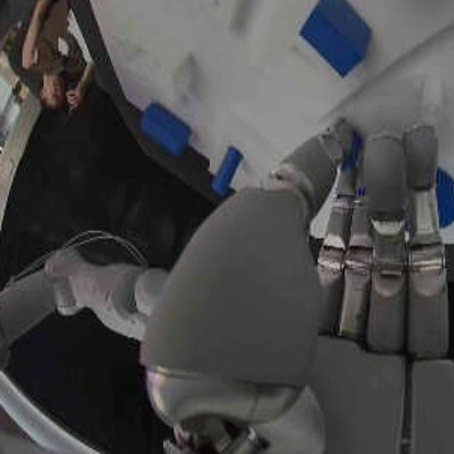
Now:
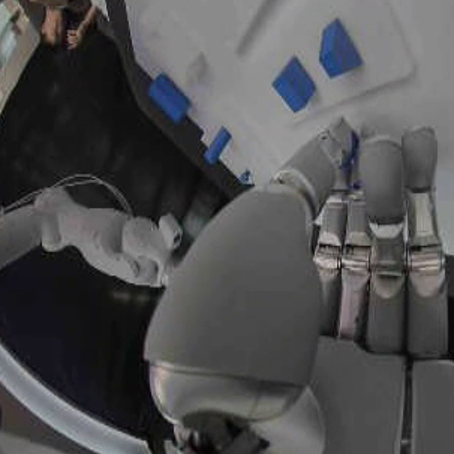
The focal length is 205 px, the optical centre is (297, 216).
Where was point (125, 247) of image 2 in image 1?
[138, 306]
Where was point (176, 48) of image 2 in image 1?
[158, 58]
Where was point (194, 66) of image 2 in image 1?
[182, 75]
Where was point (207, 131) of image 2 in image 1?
[213, 157]
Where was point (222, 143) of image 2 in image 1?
[232, 166]
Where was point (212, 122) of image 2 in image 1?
[217, 144]
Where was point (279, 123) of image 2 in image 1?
[305, 119]
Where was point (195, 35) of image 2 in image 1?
[178, 29]
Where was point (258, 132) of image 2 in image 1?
[276, 142]
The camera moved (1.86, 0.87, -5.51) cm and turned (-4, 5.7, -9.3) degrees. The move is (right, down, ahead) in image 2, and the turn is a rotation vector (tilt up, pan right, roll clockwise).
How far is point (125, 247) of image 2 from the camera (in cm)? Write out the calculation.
In image 1: (138, 306)
Lens distortion: too large to triangulate
Depth ≈ 32.4 cm
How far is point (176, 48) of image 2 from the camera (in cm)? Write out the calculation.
In image 1: (158, 58)
Lens distortion: too large to triangulate
Depth ≈ 15.9 cm
